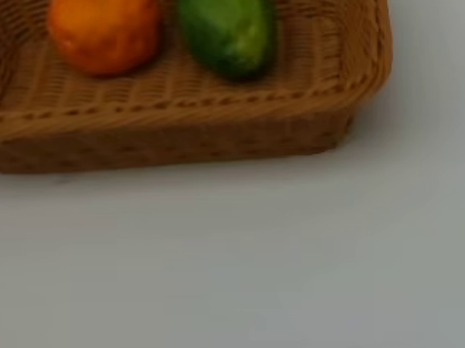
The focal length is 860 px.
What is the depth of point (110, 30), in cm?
57.1
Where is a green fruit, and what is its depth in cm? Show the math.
Location: (226, 15)
Edges: (180, 22), (275, 22)
Apparent size = 275 - 180 = 95 px
Physical size ≈ 6.2 cm
Depth = focal length · physical size / apparent size = 860 · 6.2 / 95 = 56.1 cm
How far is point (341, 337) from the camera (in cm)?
43.9
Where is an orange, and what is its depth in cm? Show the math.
Location: (105, 17)
Edges: (48, 23), (160, 23)
Apparent size = 160 - 48 = 112 px
Physical size ≈ 7.3 cm
Depth = focal length · physical size / apparent size = 860 · 7.3 / 112 = 56.1 cm
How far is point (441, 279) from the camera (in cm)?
46.1
